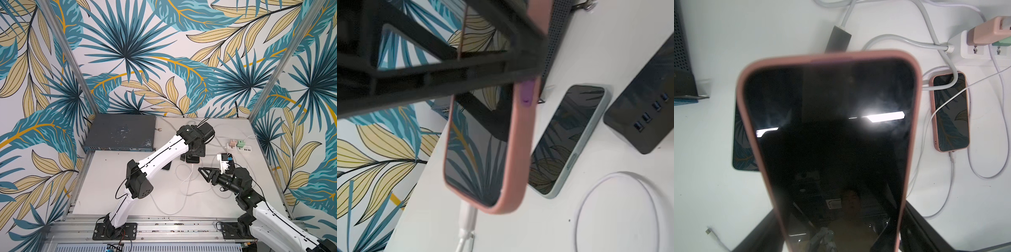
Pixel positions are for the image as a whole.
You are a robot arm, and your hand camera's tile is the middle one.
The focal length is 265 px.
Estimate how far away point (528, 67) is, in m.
0.097
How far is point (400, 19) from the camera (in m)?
0.148
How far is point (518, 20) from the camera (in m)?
0.093
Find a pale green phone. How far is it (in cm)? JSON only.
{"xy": [568, 141], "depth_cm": 33.4}
